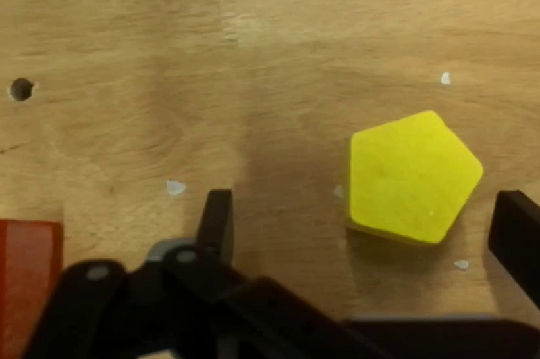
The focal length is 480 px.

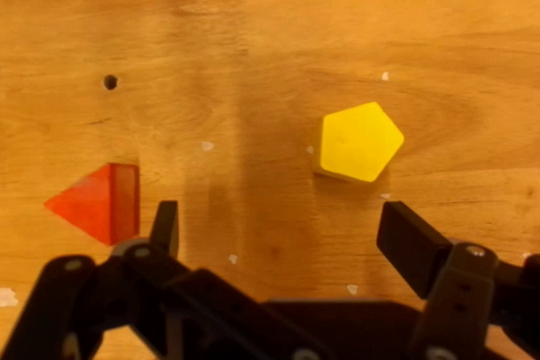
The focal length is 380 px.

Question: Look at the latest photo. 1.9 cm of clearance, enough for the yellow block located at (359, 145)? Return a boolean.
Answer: False

